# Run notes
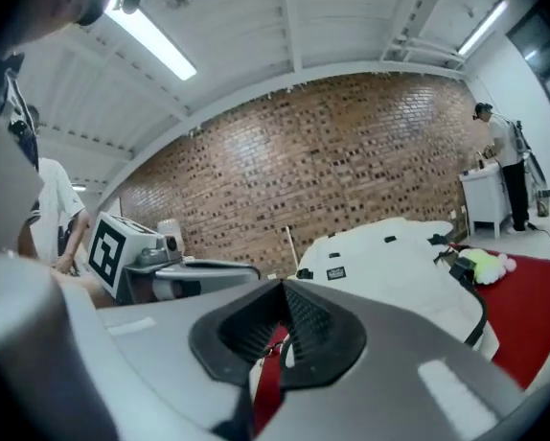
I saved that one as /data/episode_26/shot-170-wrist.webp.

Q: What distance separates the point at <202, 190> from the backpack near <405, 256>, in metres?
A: 1.81m
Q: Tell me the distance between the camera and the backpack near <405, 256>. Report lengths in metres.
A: 0.24m
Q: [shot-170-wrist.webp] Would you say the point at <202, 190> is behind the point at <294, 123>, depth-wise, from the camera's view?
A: Yes
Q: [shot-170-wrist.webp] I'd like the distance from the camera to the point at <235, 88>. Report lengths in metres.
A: 1.48m
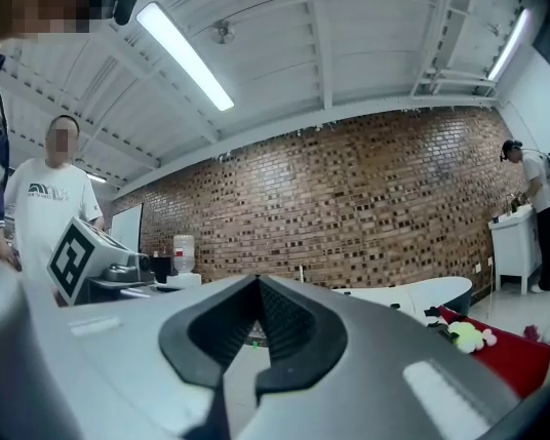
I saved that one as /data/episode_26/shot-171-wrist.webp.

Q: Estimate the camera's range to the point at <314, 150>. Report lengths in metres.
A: 1.61m
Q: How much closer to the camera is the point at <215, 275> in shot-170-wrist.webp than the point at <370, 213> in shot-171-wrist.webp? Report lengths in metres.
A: 1.26m
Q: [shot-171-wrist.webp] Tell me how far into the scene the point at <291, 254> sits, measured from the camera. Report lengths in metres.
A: 1.54m
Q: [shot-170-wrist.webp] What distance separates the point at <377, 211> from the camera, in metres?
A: 1.23m
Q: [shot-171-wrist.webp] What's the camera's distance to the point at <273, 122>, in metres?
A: 1.81m
